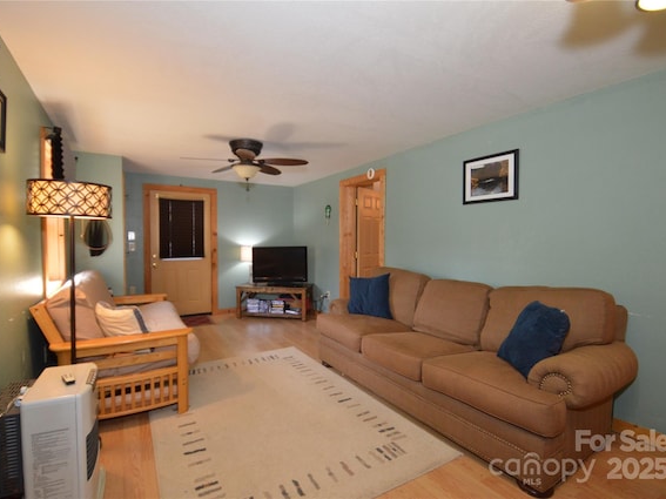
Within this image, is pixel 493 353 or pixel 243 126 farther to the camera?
pixel 243 126

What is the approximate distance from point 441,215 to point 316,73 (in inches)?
80.4

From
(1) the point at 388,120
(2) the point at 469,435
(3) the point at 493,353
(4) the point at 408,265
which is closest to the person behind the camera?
(2) the point at 469,435

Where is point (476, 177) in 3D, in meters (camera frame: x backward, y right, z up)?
(-3.16, 1.33, 0.67)

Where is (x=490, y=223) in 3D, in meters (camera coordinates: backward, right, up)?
(-3.06, 1.41, 0.23)

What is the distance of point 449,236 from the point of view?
11.3ft

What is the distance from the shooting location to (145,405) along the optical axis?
2.32 metres

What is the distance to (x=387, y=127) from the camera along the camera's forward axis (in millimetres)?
3099

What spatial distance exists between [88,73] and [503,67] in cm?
254

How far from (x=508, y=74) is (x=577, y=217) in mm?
1149

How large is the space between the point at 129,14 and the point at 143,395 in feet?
7.50

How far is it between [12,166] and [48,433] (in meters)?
1.45

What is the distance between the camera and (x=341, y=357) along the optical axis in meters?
3.16

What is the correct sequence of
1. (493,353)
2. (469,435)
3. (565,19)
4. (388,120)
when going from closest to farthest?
(565,19)
(469,435)
(493,353)
(388,120)

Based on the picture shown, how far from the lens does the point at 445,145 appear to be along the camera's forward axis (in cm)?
345

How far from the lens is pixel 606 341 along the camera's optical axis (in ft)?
6.87

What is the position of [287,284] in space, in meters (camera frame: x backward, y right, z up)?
(-5.58, -0.77, -0.59)

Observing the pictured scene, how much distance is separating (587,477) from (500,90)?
2414 millimetres

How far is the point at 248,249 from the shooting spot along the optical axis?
18.9ft

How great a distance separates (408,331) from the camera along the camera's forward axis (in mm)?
3102

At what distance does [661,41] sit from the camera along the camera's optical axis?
1.81m

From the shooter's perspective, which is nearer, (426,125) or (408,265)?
(426,125)
